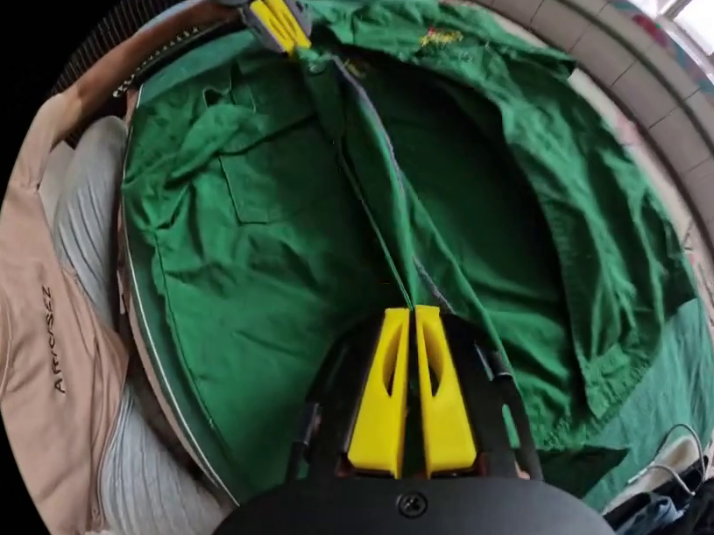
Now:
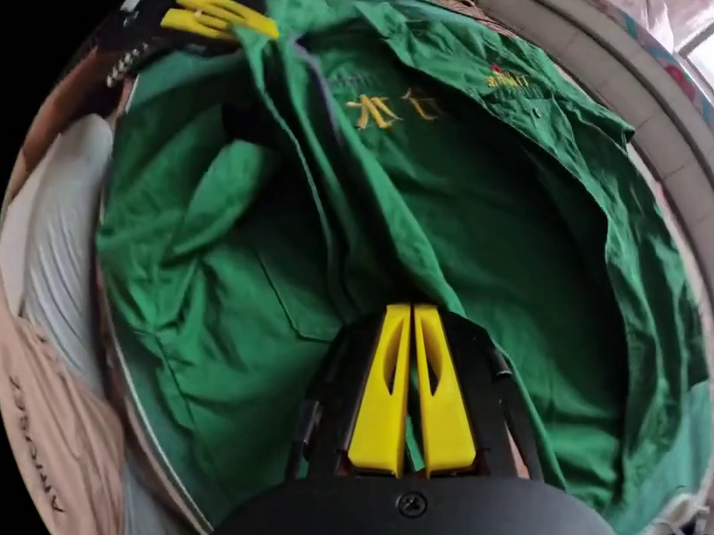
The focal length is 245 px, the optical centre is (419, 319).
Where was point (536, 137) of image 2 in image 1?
[461, 75]
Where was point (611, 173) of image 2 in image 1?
[549, 98]
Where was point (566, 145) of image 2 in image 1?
[498, 79]
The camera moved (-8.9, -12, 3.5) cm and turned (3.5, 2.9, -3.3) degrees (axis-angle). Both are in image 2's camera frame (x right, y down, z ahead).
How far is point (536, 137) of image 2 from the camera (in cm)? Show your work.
Same point in image 1: (461, 75)
Lens distortion: too large to triangulate
Depth by eye ≈ 26.9 cm
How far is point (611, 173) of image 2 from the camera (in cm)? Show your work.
Same point in image 1: (549, 98)
Lens distortion: too large to triangulate
Depth by eye ≈ 30.5 cm
